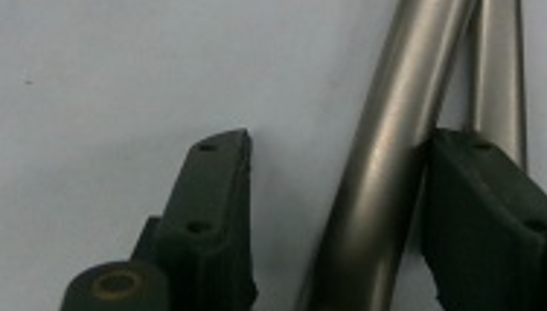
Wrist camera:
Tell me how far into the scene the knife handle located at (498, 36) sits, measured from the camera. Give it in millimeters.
106

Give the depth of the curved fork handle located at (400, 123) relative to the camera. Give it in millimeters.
105

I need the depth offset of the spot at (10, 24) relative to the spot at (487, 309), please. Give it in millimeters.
33

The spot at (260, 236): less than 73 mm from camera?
Nope.

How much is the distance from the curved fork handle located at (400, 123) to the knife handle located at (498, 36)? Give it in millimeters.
23

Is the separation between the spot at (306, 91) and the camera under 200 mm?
Yep.

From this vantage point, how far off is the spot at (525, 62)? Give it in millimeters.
107

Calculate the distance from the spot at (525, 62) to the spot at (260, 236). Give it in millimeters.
55

